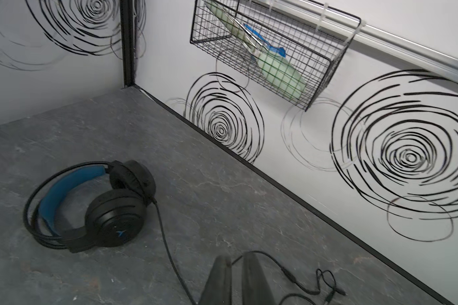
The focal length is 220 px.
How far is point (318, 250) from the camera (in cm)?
52.7
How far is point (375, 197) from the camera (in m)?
0.549
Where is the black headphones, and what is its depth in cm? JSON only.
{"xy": [115, 213], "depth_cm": 37.5}
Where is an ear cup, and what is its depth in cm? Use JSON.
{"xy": [128, 173], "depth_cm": 43.6}
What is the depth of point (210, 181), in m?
0.600
